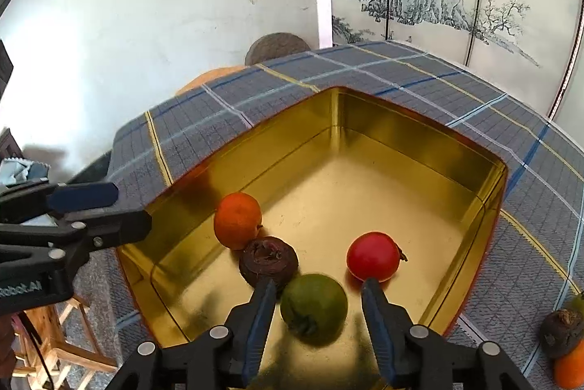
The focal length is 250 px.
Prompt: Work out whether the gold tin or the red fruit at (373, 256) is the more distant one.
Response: the gold tin

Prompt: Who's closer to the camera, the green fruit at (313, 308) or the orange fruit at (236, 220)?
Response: the green fruit

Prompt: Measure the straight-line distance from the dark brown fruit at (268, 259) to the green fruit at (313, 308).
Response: 41 mm

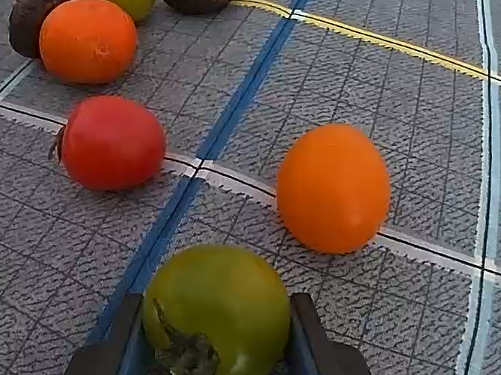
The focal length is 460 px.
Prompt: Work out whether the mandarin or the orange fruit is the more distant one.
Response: the mandarin

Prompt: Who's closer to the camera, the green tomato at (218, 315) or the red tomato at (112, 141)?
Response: the green tomato

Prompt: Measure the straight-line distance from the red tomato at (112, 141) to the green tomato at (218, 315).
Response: 67 mm

